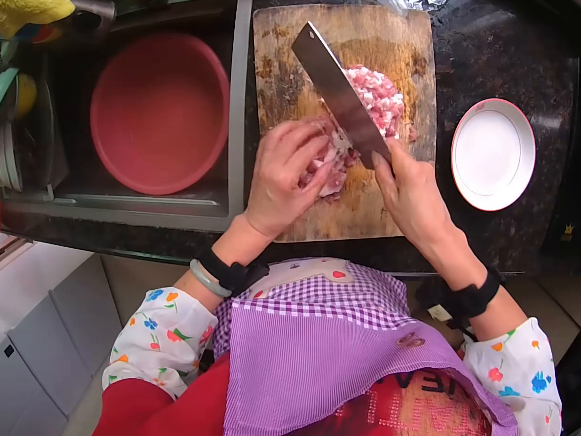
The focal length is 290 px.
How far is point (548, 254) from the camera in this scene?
1.461 ft

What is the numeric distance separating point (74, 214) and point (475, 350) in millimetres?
702

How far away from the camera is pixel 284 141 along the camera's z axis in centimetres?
32.1

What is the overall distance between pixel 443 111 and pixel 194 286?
42.0cm

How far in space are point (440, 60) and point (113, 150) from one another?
63.0 cm

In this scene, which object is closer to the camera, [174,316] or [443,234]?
[443,234]

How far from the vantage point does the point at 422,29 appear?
309 mm

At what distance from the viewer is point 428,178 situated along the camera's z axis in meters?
0.27

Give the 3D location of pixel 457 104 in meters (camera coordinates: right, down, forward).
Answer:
(0.255, -0.175, 0.363)

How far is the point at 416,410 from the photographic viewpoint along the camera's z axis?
152 mm

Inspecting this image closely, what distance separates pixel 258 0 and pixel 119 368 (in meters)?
0.49

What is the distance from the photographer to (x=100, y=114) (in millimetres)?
478

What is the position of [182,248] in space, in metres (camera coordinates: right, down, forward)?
(-0.185, 0.052, 0.470)

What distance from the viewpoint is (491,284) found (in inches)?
9.39

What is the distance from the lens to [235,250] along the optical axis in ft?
1.10

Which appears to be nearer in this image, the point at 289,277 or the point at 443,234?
the point at 443,234

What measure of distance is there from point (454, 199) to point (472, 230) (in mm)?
75

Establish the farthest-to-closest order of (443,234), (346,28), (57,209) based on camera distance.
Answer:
(57,209)
(346,28)
(443,234)

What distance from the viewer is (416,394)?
6.42 inches

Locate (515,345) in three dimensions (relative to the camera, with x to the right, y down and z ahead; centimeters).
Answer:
(23.2, 13.3, 20.9)

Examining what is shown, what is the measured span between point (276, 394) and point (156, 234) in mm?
396

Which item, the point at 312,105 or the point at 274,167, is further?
the point at 312,105

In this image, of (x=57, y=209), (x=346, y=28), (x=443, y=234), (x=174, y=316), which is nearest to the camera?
(x=443, y=234)
